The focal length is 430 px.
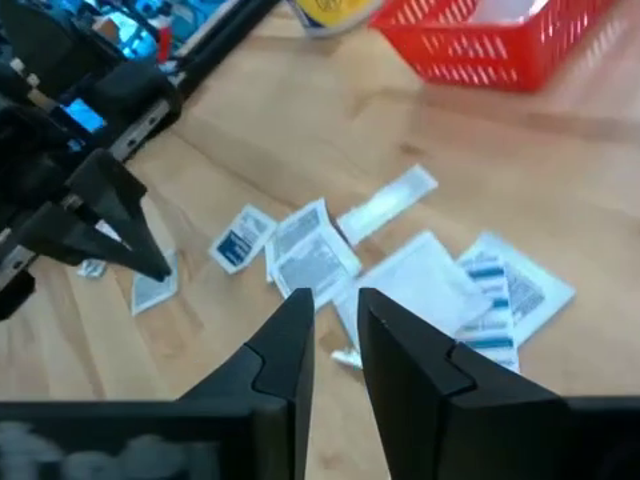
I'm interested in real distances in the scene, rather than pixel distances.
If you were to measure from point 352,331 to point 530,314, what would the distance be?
83 mm

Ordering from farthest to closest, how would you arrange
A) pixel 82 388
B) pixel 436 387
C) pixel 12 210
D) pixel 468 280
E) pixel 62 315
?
pixel 62 315, pixel 82 388, pixel 12 210, pixel 468 280, pixel 436 387

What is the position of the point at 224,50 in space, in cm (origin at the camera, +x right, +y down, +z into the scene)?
(-12.3, -24.5, 55.2)

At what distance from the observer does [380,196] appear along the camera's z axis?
0.268 m

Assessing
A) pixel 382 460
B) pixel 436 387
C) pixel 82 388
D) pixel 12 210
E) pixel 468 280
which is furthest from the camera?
pixel 82 388

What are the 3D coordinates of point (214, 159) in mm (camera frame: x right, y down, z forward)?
(-102, -77, 413)

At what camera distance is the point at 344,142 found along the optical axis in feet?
1.047

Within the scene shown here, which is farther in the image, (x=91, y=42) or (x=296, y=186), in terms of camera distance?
(x=296, y=186)

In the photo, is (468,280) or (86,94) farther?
(86,94)

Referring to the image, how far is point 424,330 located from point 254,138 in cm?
33.8

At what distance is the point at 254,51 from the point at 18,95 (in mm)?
337

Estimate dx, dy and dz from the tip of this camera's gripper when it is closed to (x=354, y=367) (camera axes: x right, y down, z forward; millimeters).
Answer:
(10, 43, 101)

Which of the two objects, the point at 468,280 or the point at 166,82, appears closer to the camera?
the point at 468,280

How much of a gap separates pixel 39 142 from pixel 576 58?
31.1 centimetres

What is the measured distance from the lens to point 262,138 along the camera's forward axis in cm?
38.7

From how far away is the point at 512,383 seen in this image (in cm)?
6.5

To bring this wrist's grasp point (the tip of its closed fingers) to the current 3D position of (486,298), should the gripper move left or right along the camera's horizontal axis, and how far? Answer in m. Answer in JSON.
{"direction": "right", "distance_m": 0.067}

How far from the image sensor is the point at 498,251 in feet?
0.675

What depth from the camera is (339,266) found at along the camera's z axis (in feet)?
0.827

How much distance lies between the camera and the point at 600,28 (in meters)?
0.252

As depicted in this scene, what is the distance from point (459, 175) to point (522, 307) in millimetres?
89

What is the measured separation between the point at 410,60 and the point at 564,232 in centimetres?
15.9

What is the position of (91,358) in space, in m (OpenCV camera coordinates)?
(-0.179, 0.092, 0.332)

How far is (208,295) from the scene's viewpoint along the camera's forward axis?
0.986 ft

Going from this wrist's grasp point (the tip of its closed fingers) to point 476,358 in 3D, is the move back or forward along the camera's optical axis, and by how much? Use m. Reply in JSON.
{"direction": "back", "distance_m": 0.036}

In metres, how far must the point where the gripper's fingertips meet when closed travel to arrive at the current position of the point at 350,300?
0.127

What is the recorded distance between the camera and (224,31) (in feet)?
1.819
